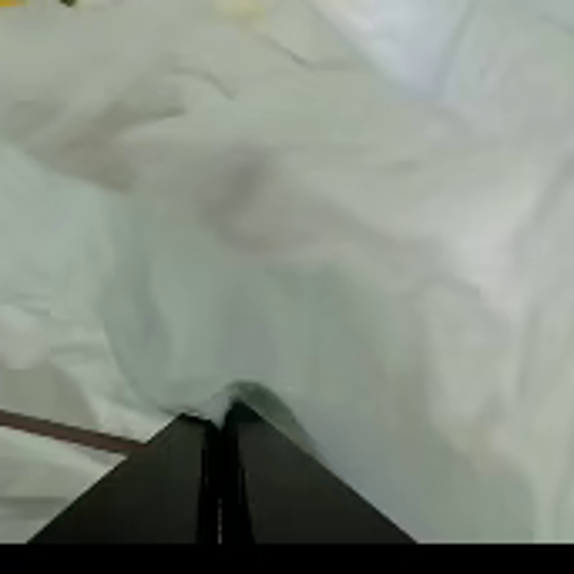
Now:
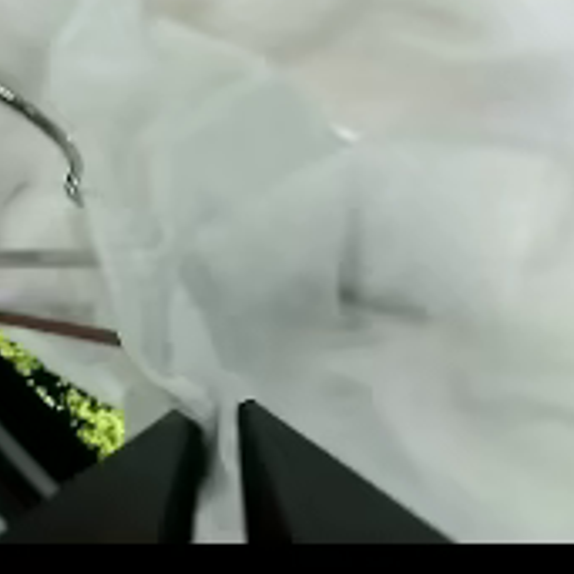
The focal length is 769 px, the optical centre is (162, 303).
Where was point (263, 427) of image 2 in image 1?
on the gripper
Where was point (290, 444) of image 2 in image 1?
on the gripper
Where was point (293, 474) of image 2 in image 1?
on the gripper
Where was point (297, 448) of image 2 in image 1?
on the gripper
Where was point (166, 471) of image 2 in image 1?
on the gripper
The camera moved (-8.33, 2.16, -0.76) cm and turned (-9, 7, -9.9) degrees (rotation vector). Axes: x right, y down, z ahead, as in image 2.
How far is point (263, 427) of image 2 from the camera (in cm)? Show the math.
Same point in image 1: it moves with the camera, so can't triangulate
Depth: about 15.3 cm
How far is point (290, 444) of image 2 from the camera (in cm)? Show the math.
Same point in image 1: it moves with the camera, so can't triangulate
Depth: about 14.4 cm
